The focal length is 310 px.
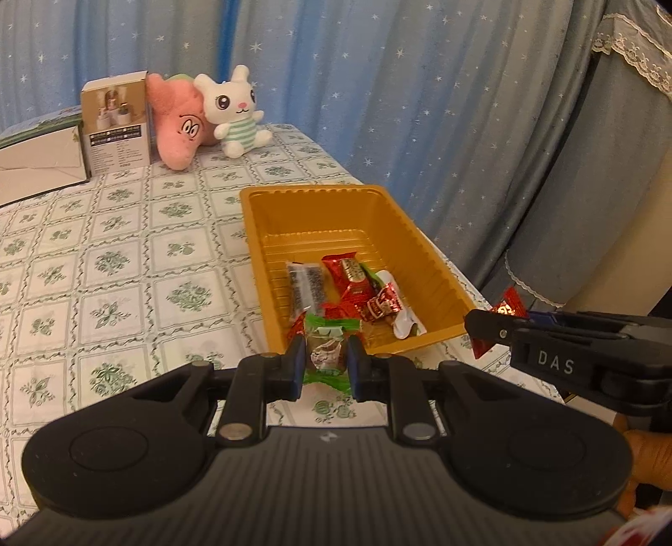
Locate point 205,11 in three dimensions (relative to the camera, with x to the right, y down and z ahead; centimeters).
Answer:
(-28.7, -59.7, 51.3)

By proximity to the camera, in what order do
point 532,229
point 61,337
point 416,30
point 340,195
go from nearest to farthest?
1. point 61,337
2. point 340,195
3. point 416,30
4. point 532,229

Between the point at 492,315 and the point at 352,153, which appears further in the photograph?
the point at 352,153

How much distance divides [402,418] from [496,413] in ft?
0.076

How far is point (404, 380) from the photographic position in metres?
0.085

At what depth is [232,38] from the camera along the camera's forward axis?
1.960 feet

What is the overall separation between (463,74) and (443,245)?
722 mm

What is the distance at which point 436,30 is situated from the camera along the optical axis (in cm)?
69.5

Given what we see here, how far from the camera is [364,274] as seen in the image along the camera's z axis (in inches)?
14.72

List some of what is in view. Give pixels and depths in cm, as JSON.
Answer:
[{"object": "floral tablecloth", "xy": [105, 261], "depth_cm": 34.8}, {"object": "green-wrapped candy", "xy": [329, 351], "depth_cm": 14.7}]

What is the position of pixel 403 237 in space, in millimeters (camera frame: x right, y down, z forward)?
(101, -37, 410)

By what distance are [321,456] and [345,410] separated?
243mm

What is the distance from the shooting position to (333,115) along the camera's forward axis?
878mm

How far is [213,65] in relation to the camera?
0.627 meters

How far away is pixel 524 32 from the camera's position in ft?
2.256

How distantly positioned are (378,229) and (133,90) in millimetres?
512

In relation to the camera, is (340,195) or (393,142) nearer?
(340,195)

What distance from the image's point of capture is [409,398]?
0.074 meters
